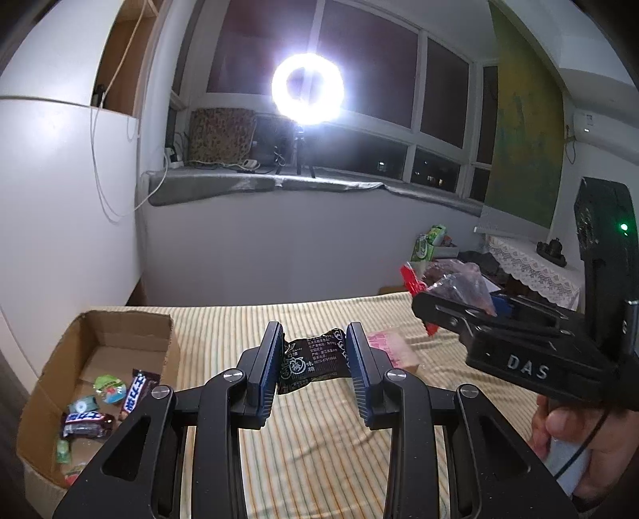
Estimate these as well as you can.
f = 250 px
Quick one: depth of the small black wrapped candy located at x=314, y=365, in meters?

0.103 m

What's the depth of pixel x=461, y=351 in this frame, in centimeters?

36.2 cm

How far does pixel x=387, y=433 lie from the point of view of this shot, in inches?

8.9 in

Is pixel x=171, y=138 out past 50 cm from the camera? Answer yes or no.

yes

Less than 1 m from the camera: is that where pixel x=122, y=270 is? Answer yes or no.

yes

